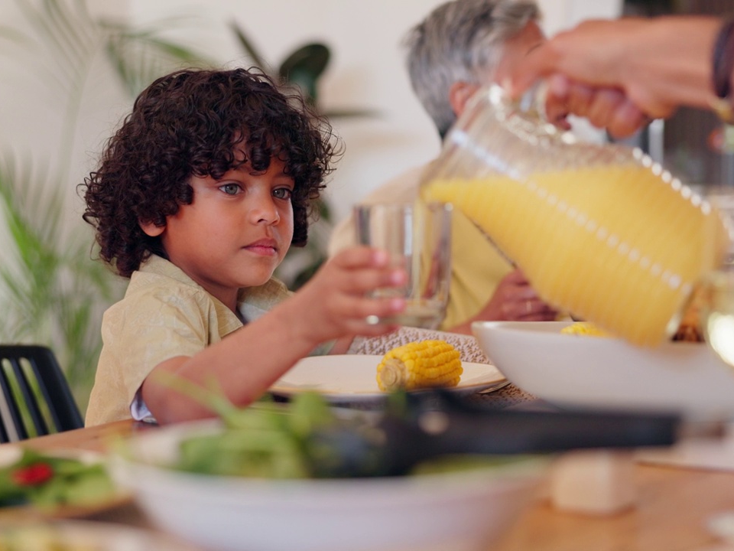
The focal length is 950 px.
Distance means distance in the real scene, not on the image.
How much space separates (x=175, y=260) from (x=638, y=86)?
2.71ft

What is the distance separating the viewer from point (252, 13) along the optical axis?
11.8ft

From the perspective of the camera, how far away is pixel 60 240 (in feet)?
10.1

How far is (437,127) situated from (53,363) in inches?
47.9

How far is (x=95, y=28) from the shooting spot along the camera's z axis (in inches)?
125

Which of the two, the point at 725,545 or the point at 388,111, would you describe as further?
the point at 388,111

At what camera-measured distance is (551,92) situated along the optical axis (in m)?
0.89

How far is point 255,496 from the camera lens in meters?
0.44

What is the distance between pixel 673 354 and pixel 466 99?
1.31m

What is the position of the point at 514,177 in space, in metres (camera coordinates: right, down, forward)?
(0.12, -0.08, 0.76)

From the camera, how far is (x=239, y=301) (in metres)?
1.55

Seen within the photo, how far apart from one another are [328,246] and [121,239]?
1.75m

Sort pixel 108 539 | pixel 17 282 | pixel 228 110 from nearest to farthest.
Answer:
pixel 108 539 → pixel 228 110 → pixel 17 282

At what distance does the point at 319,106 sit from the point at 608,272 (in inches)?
106

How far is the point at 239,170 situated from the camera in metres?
1.38

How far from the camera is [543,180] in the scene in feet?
2.44

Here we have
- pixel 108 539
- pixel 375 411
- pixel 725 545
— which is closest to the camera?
pixel 108 539

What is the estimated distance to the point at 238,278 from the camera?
4.56 ft

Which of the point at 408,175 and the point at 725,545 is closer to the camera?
the point at 725,545

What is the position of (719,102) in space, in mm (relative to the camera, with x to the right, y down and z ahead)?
(297, -145, 809)

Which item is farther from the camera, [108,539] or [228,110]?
[228,110]

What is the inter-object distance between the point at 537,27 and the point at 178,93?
93 centimetres

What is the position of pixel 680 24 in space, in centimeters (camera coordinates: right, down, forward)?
(26, -21, 80)
